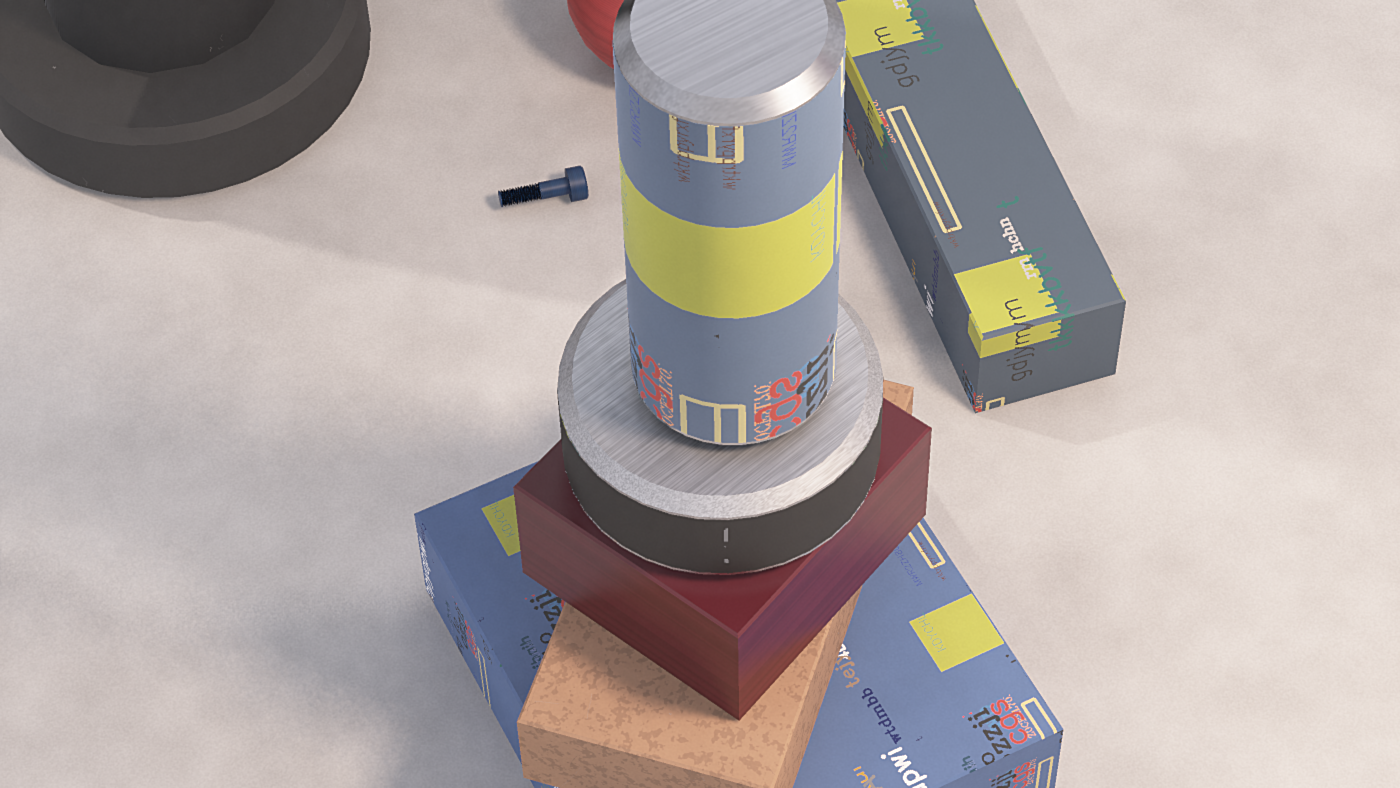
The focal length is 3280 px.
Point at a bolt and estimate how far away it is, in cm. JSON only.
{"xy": [549, 189], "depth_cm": 107.9}
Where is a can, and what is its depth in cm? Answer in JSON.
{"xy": [731, 209], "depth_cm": 75.7}
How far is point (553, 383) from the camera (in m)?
1.043
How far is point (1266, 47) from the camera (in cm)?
112.0
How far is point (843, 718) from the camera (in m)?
0.920
